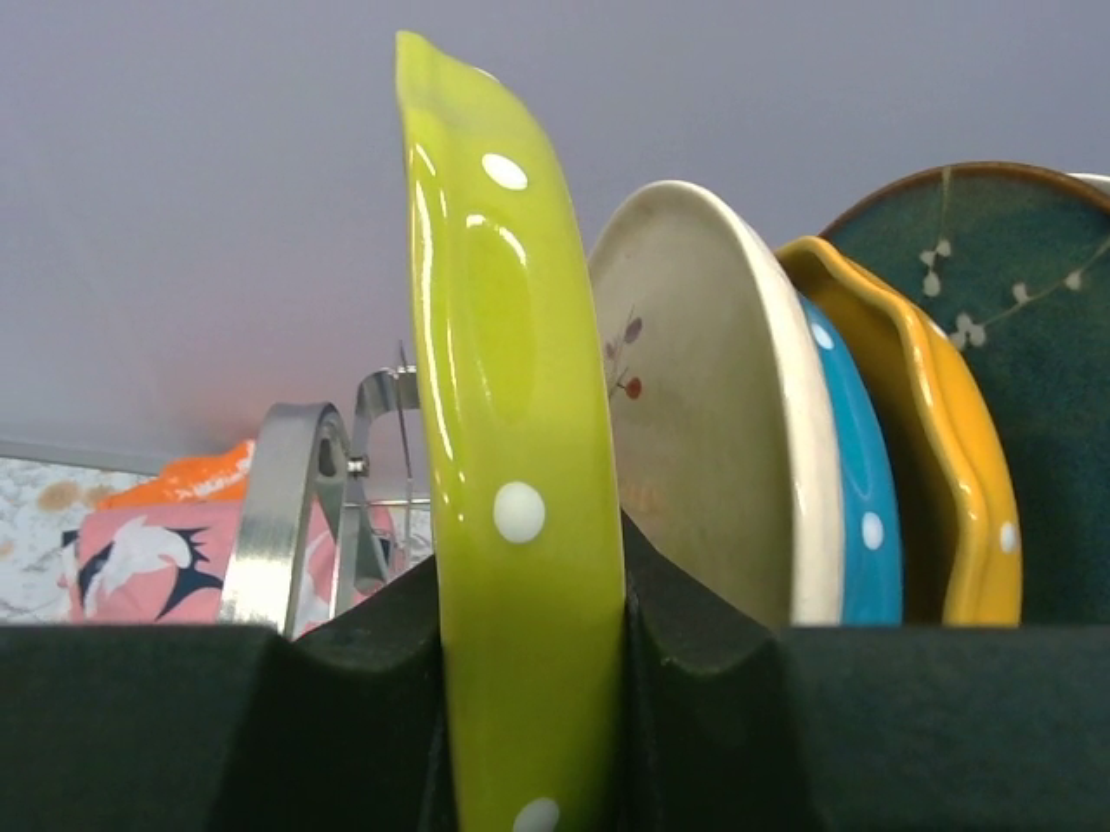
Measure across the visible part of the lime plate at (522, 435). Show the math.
Real size ≈ 2.3 cm
Opposite edges: (427, 437), (607, 421)
Size in pixels = √((607 - 427)² + (437 - 421)²) = 181 px
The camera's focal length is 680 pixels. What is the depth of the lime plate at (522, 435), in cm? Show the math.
Distance from the camera = focal length × real size / size in pixels = 680 × 2.3 / 181 = 8.6 cm
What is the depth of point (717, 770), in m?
0.05
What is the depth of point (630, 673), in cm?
8.3
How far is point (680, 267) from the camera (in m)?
0.18
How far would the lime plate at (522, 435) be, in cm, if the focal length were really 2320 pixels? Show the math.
Distance from the camera = focal length × real size / size in pixels = 2320 × 2.3 / 181 = 29.5 cm
